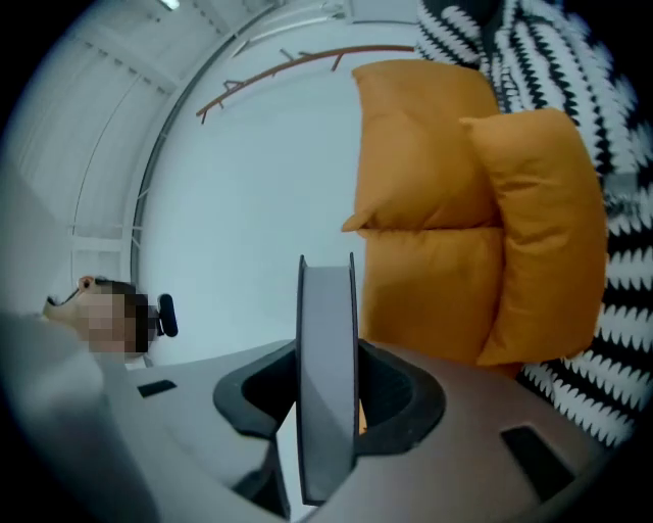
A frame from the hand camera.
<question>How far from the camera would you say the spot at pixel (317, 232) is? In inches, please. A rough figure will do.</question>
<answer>about 20 in</answer>
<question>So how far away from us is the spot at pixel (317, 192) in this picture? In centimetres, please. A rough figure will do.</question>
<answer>about 52 cm</answer>
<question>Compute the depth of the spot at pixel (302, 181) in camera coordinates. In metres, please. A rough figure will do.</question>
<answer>about 0.53 m</answer>
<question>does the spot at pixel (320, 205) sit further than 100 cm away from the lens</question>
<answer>nope</answer>
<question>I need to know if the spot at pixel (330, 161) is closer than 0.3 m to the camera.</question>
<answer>nope</answer>
